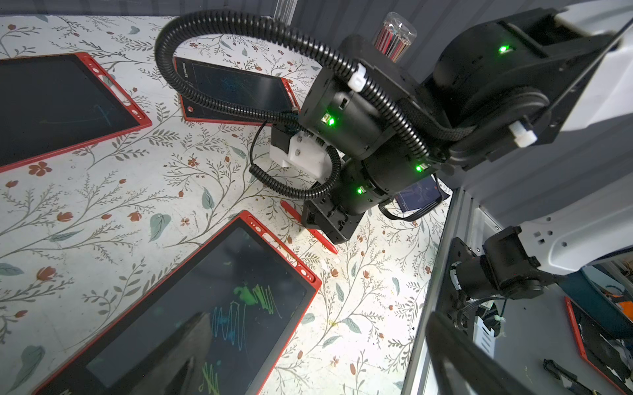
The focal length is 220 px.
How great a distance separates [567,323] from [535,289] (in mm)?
397

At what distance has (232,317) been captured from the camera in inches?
9.39

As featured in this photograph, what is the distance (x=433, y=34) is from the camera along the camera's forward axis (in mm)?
518

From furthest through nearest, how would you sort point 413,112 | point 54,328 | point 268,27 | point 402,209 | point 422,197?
point 422,197 > point 402,209 > point 54,328 > point 413,112 > point 268,27

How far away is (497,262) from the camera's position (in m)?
0.344

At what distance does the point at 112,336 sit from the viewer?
0.636ft

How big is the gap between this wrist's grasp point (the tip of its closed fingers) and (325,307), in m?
0.216

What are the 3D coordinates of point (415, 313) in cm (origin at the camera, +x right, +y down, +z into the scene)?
(15.7, 17.3, 35.2)

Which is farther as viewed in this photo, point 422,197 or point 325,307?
point 422,197

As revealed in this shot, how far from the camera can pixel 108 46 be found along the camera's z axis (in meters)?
0.346

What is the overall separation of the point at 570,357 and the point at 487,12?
0.697 m

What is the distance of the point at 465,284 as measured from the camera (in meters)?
0.395

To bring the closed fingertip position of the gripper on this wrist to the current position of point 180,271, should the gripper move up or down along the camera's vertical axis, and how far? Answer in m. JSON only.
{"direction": "down", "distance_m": 0.025}

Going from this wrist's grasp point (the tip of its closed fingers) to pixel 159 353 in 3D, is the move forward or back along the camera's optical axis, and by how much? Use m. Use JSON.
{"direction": "back", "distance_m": 0.025}

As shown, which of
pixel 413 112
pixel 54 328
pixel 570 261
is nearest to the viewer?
pixel 413 112

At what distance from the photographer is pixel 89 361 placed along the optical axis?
181 mm

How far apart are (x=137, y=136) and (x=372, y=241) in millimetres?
378

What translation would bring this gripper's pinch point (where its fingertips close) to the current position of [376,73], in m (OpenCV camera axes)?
(0.036, -0.119, 0.037)

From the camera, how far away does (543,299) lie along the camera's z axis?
0.534 meters

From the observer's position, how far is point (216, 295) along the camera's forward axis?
24.2 centimetres

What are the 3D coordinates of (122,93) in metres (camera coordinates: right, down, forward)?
(-0.277, -0.137, 0.316)

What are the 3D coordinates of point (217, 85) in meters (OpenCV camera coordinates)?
(-0.181, -0.190, 0.405)

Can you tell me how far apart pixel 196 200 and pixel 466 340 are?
29.9cm

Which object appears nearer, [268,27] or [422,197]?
[268,27]

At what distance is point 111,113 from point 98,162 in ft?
0.242

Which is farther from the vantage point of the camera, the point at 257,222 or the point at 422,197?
the point at 422,197

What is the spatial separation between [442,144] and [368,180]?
2.60 inches
